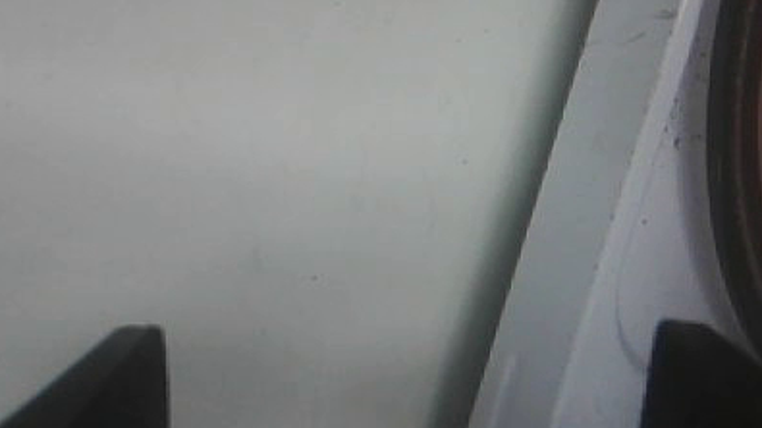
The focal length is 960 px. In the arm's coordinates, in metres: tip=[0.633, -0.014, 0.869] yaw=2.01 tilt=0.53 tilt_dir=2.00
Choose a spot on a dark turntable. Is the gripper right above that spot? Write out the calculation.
Dark turntable: at (728, 105)
Spot straight below the gripper: (129, 119)
Error right in the image ≈ 0.129 m
Error up in the image ≈ -0.001 m
Image right, in the arm's axes = (cos(yaw), sin(yaw)) = (cos(2.01), sin(2.01)) = (-0.425, 0.905)
Image up, in the arm's axes = (-sin(yaw), cos(yaw)) = (-0.905, -0.425)
Move = error right · image right + error up · image up = 0.129 · (-0.425, 0.905) + (-0.001) · (-0.905, -0.425) = (-0.054, 0.117) m
New position = tip + move = (0.633, -0.014) + (-0.054, 0.117) = (0.579, 0.103) m
Distance to move = √((-0.054)² + 0.117²) = 0.129 m
Lined up (within 0.02 m)? 0.129 ≥ 0.02, so no
